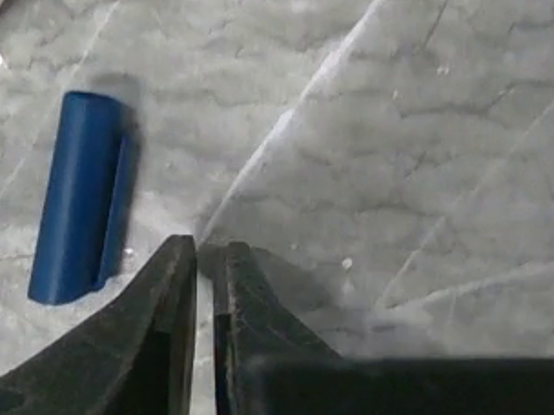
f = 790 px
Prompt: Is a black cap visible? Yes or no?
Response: no

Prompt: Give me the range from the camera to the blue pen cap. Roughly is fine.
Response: 148 millimeters

